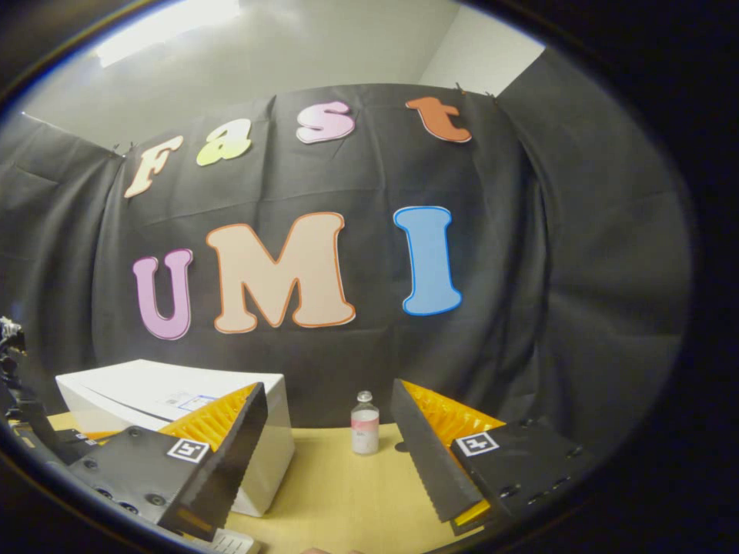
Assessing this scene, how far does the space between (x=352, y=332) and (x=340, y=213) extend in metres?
0.33

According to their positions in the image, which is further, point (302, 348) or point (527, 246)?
point (527, 246)

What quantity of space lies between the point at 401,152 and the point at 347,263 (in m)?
0.41

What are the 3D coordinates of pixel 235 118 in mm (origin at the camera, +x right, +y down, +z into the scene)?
(-462, -698, 645)

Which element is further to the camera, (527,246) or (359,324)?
(527,246)

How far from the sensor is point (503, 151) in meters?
0.67

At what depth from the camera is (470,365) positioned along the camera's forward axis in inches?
23.72

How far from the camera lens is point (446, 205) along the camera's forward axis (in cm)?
63.0

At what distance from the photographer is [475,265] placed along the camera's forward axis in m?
0.62

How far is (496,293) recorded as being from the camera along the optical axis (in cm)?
61.9

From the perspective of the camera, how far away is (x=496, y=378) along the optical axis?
0.61 metres

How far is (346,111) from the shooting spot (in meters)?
0.66

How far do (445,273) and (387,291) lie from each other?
0.16 m

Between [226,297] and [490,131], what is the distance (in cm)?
108.1

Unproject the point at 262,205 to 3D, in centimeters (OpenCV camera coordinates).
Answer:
(-27.8, -21.9, 58.8)

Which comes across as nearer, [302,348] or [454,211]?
[302,348]

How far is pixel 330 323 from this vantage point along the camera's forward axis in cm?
56.5

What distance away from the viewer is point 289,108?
65.8 centimetres

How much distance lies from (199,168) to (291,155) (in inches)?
13.01

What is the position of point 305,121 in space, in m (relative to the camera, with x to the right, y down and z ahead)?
(-0.179, -0.585, 0.646)

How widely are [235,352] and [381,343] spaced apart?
0.38 meters
